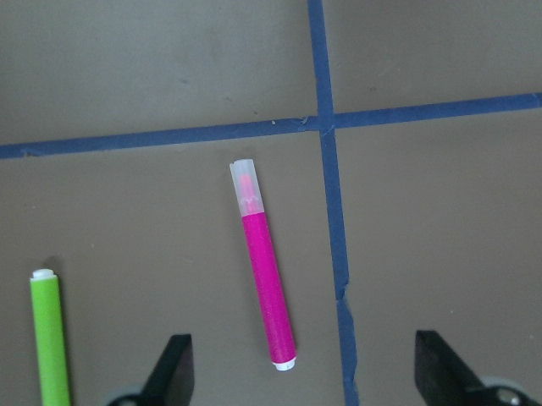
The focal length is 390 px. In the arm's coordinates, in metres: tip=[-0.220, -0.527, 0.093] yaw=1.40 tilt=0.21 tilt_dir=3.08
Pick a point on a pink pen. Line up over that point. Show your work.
Pink pen: pixel (273, 309)
Where the gripper would land: (295, 307)
Error right in the picture ≈ -0.013 m
Error up in the picture ≈ 0.001 m
Picture right, in the arm's axes = (cos(yaw), sin(yaw)) = (cos(1.40), sin(1.40)) = (0.170, 0.985)
Picture up, in the arm's axes = (-sin(yaw), cos(yaw)) = (-0.985, 0.170)
Move = error right × picture right + error up × picture up = -0.013 × (0.170, 0.985) + 0.001 × (-0.985, 0.170) = (-0.003, -0.013) m
Goal = tip + move = (-0.220, -0.527) + (-0.003, -0.013) = (-0.223, -0.540) m
Length of the move = √((-0.003)² + (-0.013)²) = 0.013 m
Already lined up (within 0.02 m)? 0.013 < 0.02, so yes
